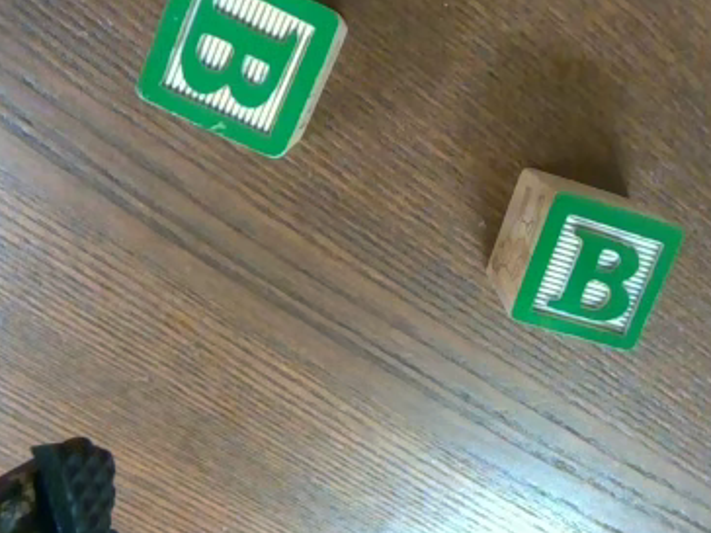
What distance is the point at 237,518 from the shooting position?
0.618 ft

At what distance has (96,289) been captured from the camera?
0.169 m

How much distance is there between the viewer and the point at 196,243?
0.538 feet

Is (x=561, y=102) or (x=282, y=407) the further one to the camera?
(x=282, y=407)

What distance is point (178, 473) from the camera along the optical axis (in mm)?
184

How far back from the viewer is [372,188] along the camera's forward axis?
158 millimetres

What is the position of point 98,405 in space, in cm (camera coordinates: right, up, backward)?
(-6.8, -3.7, -17.9)

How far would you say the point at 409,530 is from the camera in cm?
18.8

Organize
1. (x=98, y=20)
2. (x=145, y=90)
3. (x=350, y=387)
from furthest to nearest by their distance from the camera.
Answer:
1. (x=350, y=387)
2. (x=98, y=20)
3. (x=145, y=90)

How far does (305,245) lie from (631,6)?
98 mm

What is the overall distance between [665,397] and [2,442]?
0.600 feet

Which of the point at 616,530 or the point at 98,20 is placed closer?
the point at 98,20

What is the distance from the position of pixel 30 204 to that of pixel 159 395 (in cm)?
5.8

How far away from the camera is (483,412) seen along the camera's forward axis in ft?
0.576

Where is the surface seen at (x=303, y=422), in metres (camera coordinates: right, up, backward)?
(-0.014, -0.043, -0.178)

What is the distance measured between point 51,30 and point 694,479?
0.684 ft

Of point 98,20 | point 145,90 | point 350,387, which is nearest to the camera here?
point 145,90

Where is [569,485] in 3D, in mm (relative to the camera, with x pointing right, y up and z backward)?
(63, -64, -182)

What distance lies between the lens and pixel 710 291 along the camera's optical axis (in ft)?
0.533

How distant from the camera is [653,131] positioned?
0.151 meters

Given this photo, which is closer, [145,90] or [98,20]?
[145,90]

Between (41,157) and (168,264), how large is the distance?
3.9 cm

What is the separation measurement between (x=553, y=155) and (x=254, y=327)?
8.9 cm
